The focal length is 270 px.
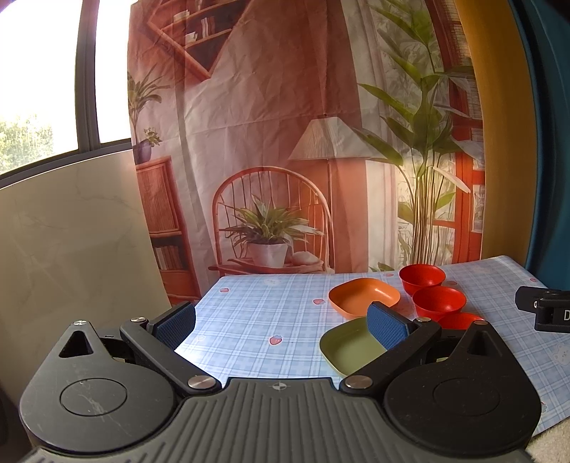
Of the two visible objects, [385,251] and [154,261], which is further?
[154,261]

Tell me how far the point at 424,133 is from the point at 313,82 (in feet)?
1.175

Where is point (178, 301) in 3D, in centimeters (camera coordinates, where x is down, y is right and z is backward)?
(29.1, -46.3, -114.2)

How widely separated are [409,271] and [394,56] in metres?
0.618

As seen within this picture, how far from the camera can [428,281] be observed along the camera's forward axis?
59.8cm

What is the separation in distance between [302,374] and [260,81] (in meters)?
0.790

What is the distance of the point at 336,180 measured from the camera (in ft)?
2.531

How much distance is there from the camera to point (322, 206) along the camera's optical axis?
811 millimetres

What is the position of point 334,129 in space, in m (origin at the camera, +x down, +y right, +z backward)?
(-0.315, 0.162, -0.716)

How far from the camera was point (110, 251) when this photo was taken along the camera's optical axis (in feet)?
3.437

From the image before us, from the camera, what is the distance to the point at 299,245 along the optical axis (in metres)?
0.876

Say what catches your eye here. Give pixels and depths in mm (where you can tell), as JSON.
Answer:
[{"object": "tablecloth", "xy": [249, 321], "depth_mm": 590}, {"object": "window", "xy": [53, 89]}]

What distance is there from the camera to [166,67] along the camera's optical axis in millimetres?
774

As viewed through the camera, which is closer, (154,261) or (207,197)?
(207,197)

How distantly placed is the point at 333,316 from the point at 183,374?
543mm

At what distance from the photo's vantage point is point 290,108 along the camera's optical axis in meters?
0.729

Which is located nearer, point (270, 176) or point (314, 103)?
point (314, 103)

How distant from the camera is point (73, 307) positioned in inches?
35.08
